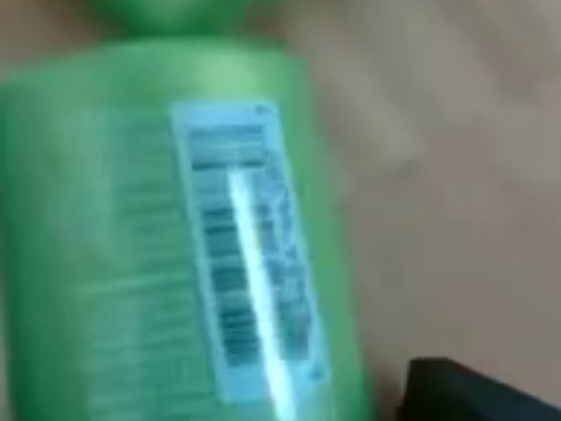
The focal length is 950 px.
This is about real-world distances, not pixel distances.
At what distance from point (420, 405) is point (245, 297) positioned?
0.025 meters

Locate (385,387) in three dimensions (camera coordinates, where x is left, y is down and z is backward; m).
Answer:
(-0.012, 0.021, -0.115)

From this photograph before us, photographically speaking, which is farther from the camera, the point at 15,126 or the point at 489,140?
the point at 489,140

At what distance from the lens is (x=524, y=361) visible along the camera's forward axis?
4.54 inches

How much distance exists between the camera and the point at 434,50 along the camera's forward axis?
0.405 ft

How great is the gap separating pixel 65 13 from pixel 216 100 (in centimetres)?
4.1

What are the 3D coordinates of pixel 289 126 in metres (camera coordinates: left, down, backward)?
(0.000, -0.009, -0.101)

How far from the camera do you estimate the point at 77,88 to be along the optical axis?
95 mm

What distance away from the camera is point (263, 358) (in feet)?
0.304

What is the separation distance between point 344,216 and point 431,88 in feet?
0.064

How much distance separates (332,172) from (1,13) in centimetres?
5.1

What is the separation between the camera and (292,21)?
0.125 m

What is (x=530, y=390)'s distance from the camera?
0.115 meters

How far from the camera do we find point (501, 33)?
0.124m

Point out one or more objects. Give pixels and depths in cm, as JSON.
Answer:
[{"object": "bright green bottle", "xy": [172, 233], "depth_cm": 9.3}]

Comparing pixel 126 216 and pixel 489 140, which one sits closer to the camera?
pixel 126 216

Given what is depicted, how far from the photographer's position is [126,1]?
103mm
